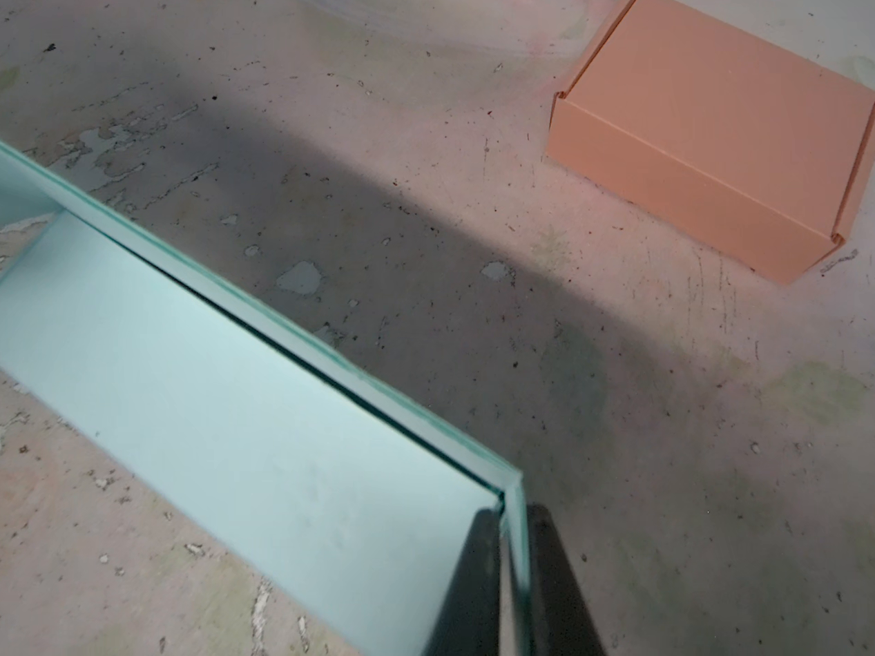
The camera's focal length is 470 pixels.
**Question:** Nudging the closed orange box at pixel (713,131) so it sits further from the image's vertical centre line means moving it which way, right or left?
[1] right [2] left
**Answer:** [1]

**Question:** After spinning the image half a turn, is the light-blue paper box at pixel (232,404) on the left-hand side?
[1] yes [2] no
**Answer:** [2]

